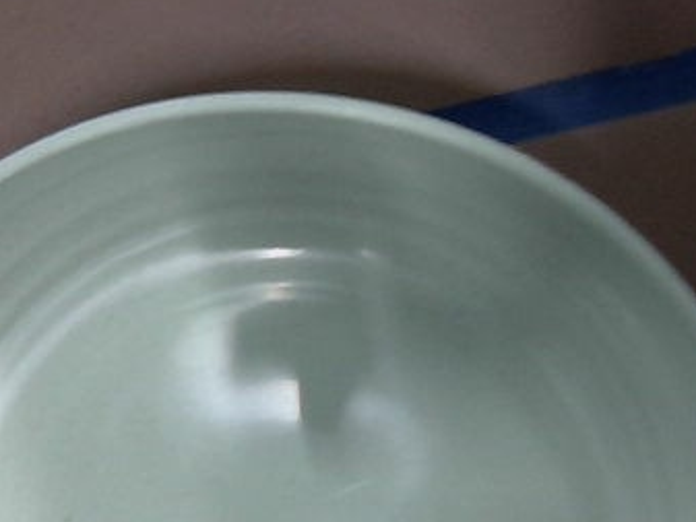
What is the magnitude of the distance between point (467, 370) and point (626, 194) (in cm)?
4.8

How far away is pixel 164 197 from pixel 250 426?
52 mm

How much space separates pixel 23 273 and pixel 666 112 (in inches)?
5.19

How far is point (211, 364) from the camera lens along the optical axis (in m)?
0.205

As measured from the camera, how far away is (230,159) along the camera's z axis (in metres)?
0.188

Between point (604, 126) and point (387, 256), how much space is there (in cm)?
5.0

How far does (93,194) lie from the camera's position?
0.192m

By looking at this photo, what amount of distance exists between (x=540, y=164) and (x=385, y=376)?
0.054 meters

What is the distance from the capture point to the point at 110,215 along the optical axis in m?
0.195

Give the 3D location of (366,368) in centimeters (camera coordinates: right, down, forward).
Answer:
(0.4, 2.3, 20.2)

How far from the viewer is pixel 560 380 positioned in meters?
0.195

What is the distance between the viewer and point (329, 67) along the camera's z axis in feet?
0.620

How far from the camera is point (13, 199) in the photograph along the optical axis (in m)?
0.189

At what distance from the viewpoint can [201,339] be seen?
0.204 metres

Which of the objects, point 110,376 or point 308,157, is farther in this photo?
point 110,376

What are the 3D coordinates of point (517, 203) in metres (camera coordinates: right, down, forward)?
(0.032, -0.011, 0.180)

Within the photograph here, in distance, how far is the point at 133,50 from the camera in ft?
0.630

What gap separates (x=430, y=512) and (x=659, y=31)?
0.110m

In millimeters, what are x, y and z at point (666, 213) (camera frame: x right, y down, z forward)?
(64, -10, 190)
